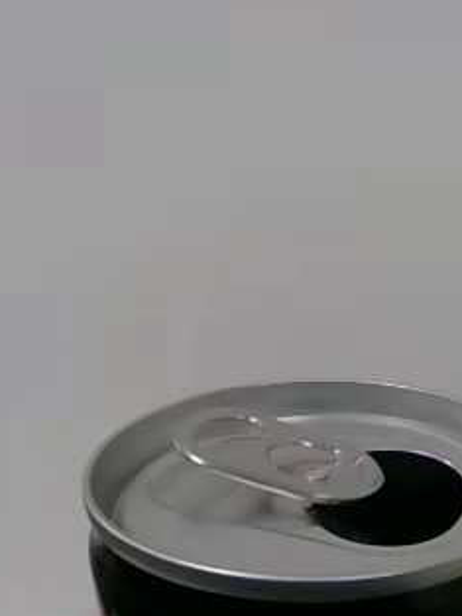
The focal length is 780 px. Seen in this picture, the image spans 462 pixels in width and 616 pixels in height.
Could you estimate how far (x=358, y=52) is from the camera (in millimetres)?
306

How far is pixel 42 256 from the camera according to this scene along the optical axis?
1.550ft

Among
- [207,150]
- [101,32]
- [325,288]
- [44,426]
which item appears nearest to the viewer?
[325,288]

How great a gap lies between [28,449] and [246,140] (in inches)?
11.11

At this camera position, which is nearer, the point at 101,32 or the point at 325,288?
the point at 325,288

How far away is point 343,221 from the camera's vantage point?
32.0cm

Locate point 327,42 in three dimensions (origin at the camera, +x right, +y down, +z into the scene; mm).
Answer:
(38, -102, 315)

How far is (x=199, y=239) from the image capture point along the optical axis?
37.8 cm

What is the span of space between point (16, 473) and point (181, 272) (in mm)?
238

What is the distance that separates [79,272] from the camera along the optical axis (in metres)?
0.450

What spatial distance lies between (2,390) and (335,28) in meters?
0.336

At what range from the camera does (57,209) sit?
0.453m

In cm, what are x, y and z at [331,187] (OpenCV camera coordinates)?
(4.1, -4.8, 32.1)

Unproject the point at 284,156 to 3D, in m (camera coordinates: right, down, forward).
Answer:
(0.023, -0.063, 0.337)

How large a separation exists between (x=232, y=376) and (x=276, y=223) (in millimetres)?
78

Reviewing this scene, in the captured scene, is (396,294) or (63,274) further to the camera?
(63,274)

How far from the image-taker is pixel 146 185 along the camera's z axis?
0.400 metres

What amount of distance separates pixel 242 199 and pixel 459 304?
0.374ft

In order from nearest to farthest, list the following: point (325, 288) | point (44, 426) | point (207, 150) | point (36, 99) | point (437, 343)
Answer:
point (437, 343) < point (325, 288) < point (207, 150) < point (36, 99) < point (44, 426)

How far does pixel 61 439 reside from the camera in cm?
49.4

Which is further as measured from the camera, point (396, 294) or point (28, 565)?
point (28, 565)

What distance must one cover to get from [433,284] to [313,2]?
0.119m

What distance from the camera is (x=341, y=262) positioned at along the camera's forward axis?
32.3 centimetres
